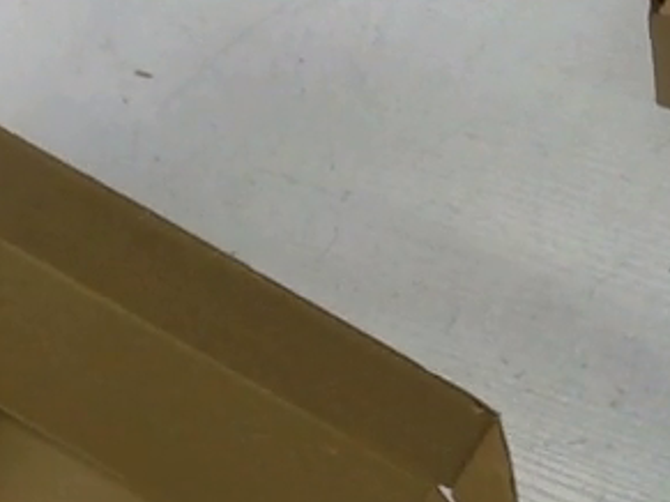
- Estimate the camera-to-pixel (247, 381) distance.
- about 20.0 cm
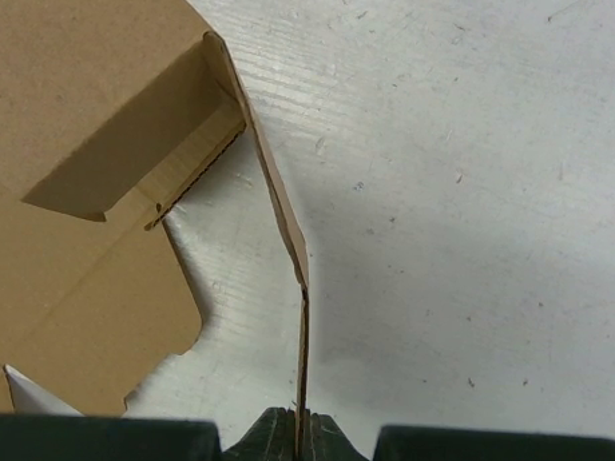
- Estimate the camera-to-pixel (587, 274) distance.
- about 19.8 cm
